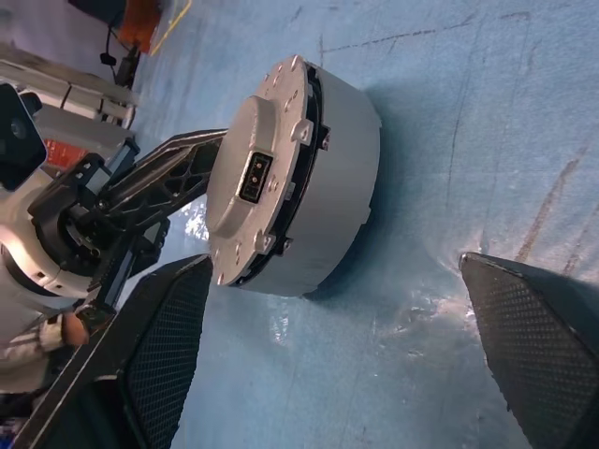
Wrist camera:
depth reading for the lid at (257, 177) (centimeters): 12
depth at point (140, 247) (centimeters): 19
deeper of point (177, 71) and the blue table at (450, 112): point (177, 71)
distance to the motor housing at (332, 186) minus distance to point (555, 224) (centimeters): 3
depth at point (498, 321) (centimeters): 8
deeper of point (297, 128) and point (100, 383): point (297, 128)
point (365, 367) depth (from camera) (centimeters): 13
